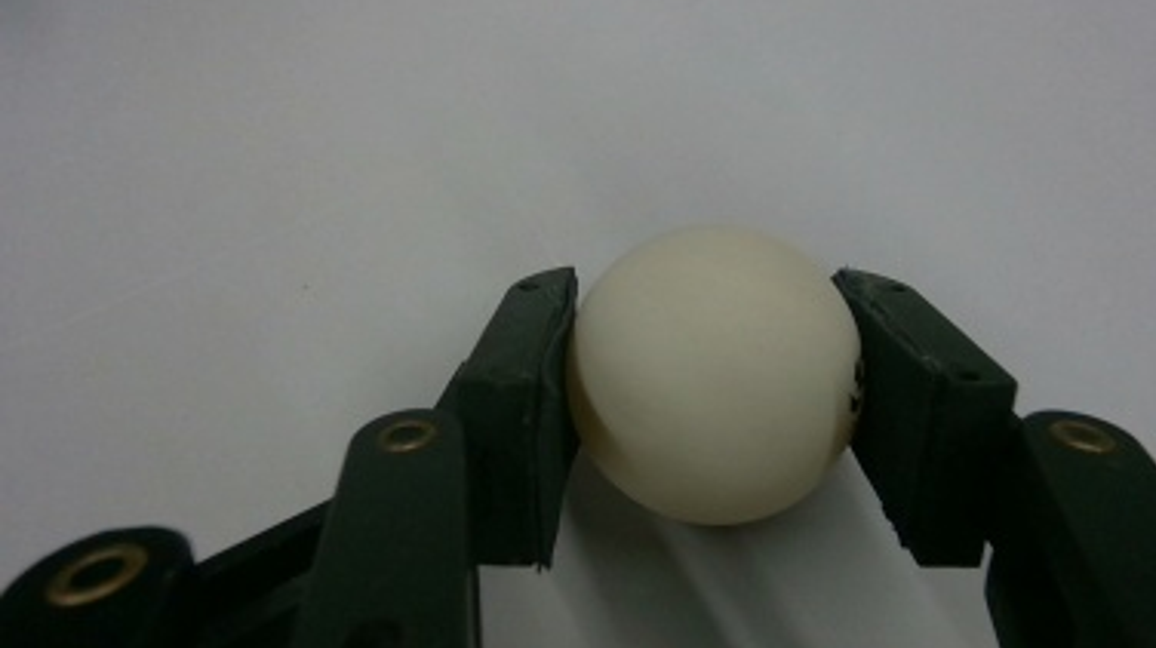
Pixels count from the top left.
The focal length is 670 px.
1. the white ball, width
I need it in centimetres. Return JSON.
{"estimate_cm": 3.0}
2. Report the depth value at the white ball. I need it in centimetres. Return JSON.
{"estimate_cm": 6.3}
